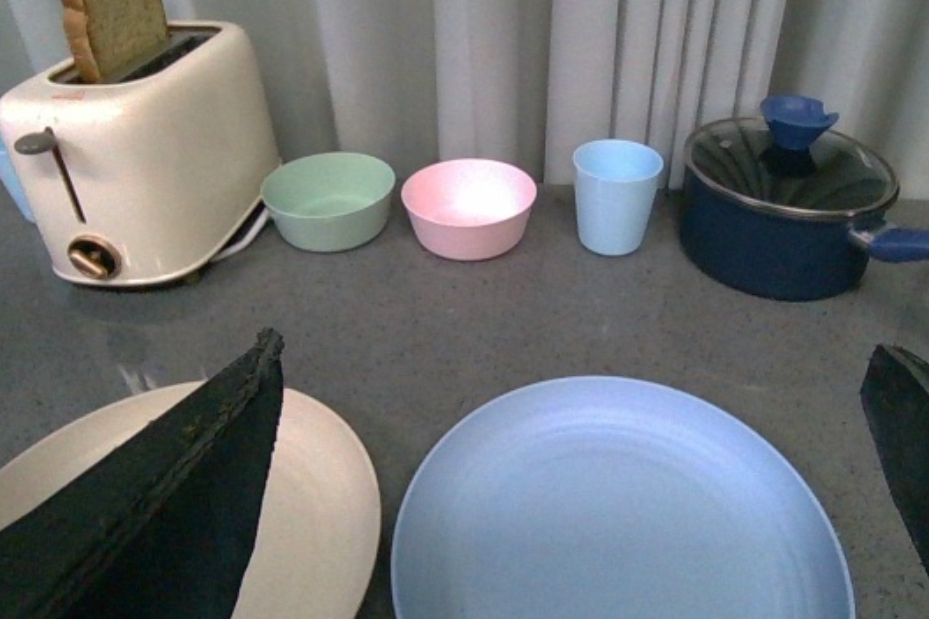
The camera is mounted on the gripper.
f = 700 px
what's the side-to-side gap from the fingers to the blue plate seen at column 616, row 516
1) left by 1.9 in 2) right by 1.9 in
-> 2) right by 1.9 in
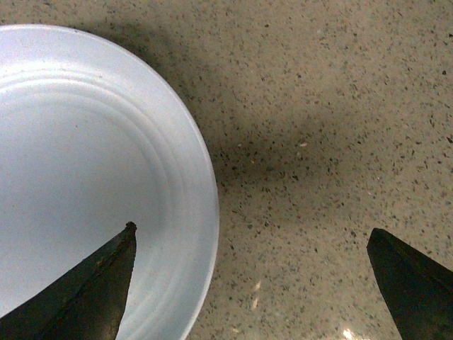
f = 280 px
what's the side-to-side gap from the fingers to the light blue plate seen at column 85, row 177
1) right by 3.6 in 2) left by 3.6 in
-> 2) left by 3.6 in
